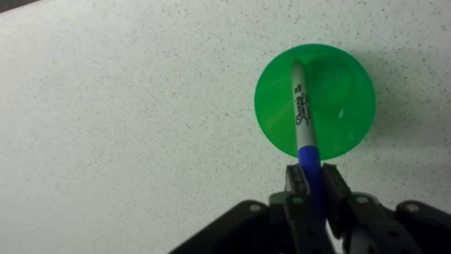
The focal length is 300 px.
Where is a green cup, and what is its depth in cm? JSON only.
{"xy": [342, 102], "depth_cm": 20.9}
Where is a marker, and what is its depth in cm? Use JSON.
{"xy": [305, 136], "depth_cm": 17.7}
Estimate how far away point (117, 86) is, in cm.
33.9
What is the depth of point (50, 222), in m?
0.490
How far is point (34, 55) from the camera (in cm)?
36.0
